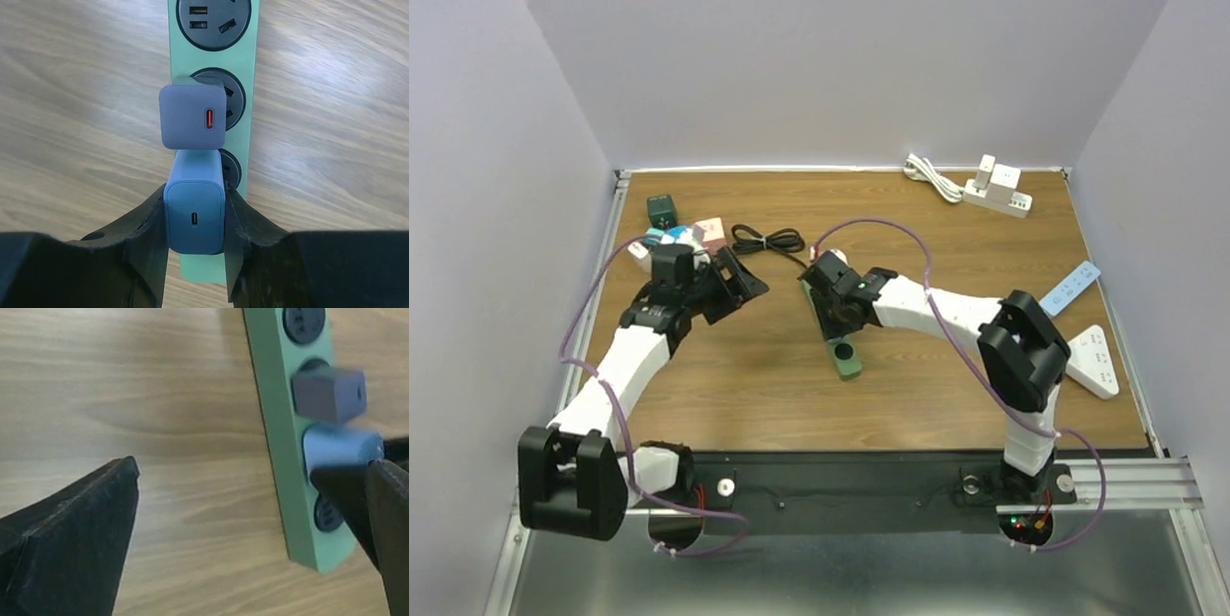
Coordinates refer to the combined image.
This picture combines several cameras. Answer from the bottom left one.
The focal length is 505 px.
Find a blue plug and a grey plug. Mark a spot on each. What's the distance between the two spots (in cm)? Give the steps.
Blue plug: pixel (343, 445), depth ≈ 29.5 cm
Grey plug: pixel (330, 390), depth ≈ 28.0 cm
Offset across the image ≈ 3.3 cm
Depth offset = 29.5 - 28.0 = 1.5 cm
Distance = √(offset across the image² + depth offset²) = √(3.3² + 1.5²) = 3.6 cm
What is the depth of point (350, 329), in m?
0.384
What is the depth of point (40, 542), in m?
0.089
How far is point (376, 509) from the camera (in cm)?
14.1
